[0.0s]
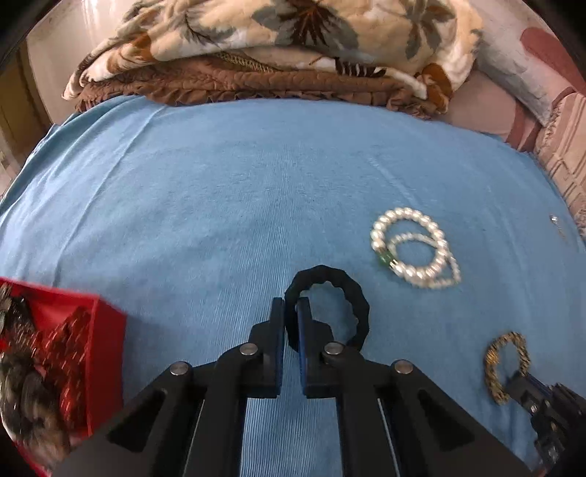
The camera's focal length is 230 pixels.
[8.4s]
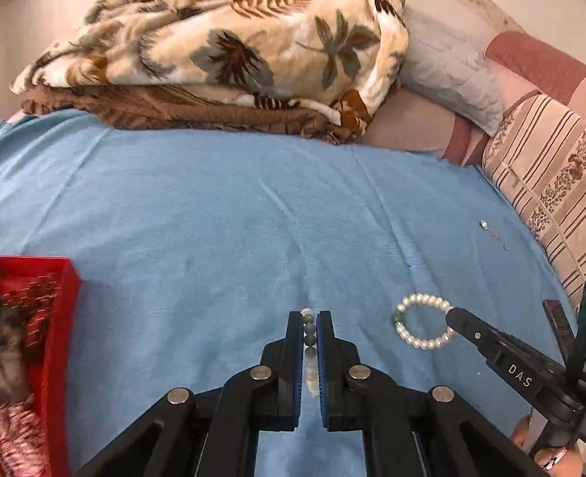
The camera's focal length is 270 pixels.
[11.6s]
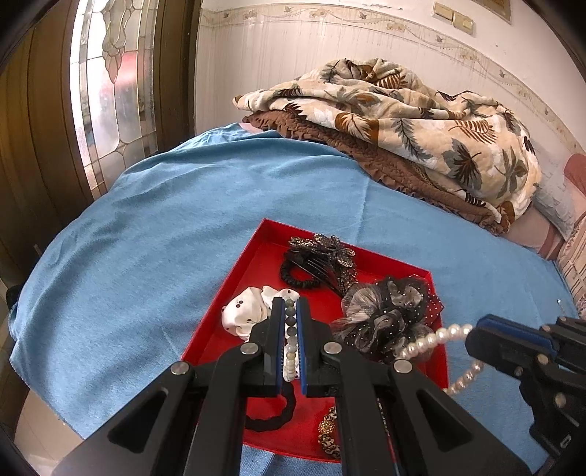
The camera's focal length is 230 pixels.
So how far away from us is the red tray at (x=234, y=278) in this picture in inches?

8.6

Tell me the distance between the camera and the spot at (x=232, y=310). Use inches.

7.0

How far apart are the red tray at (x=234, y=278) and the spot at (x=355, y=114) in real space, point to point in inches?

19.2

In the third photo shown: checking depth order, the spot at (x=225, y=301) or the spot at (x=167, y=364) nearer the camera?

spot at (x=167, y=364)

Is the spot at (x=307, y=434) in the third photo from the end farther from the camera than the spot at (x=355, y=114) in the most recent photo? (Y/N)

N.

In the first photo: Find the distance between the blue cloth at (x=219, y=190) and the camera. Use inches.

7.2

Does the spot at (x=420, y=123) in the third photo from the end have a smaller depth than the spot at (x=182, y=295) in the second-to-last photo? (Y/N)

N.

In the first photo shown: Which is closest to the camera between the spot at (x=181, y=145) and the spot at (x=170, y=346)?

spot at (x=170, y=346)

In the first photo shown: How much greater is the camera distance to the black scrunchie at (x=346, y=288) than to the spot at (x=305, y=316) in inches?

1.5

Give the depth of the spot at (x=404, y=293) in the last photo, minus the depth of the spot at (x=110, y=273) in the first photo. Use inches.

2.0

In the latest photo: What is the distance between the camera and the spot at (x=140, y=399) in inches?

1.8

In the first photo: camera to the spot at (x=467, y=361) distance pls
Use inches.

4.5

